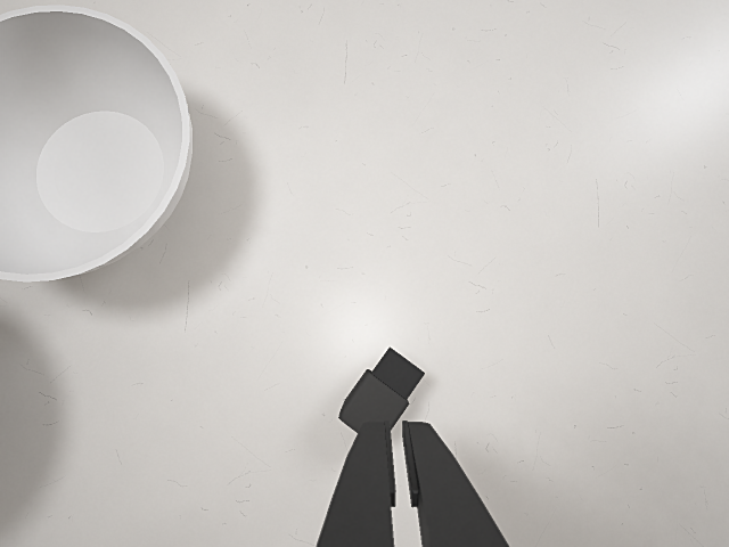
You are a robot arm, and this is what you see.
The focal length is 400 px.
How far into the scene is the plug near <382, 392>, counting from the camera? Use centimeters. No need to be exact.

Roughly 18 cm

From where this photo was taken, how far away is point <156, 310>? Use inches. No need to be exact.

Roughly 8 in

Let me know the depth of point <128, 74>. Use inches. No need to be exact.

Roughly 7 in

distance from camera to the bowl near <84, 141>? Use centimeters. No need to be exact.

Roughly 20 cm

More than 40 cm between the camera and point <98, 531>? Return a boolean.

False

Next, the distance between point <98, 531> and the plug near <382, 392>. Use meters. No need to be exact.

Roughly 0.15 m

